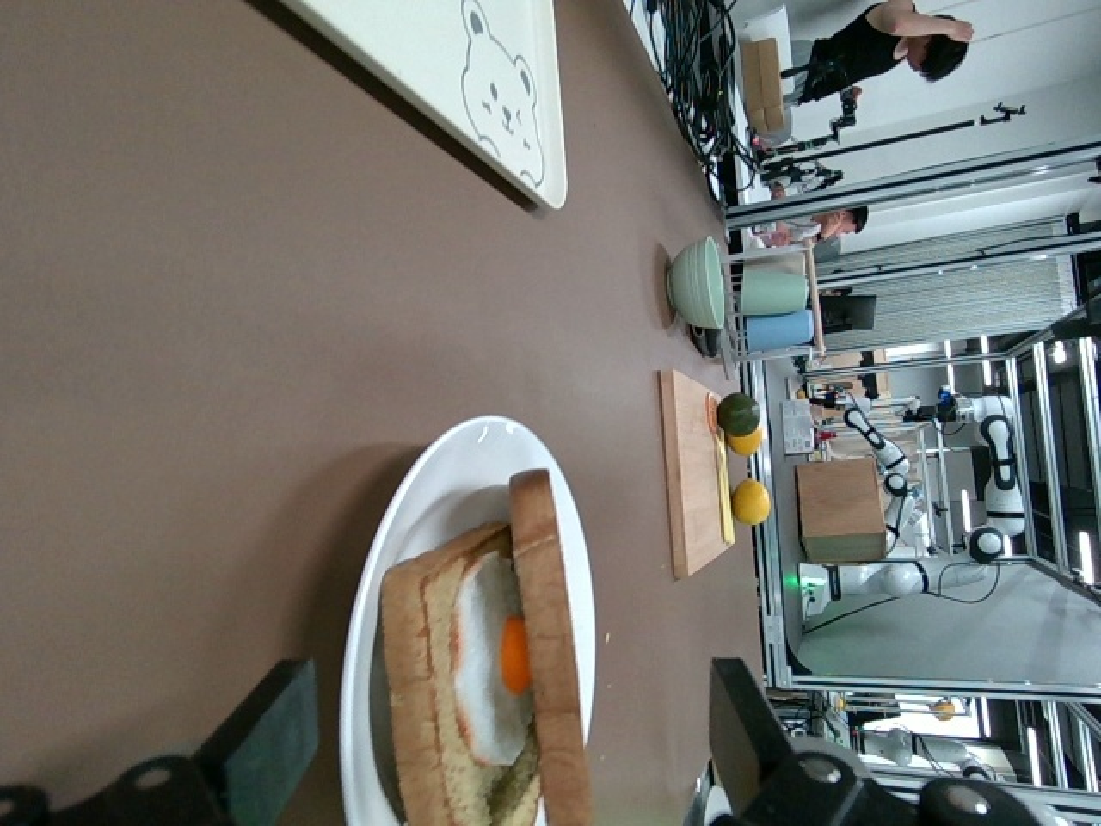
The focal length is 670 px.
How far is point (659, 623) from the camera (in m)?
0.679
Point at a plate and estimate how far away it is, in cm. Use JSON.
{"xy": [453, 491], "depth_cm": 31.0}
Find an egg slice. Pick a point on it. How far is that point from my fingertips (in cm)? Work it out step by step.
Where the fingertips would meet: pixel (514, 672), depth ~ 16.4 cm
Egg slice: pixel (487, 628), depth ~ 28.5 cm
Forward = object depth - fingertip depth = 28.5 - 16.4 = 12.1 cm
Right of the fingertips ~ -1.9 cm
Down from the fingertips ~ 2.7 cm
Distance = sqrt(forward**2 + right**2 + down**2) = sqrt(12.1**2 + (-1.9)**2 + 2.7**2) = 12.5 cm
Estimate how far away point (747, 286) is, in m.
1.156
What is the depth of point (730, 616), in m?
1.079
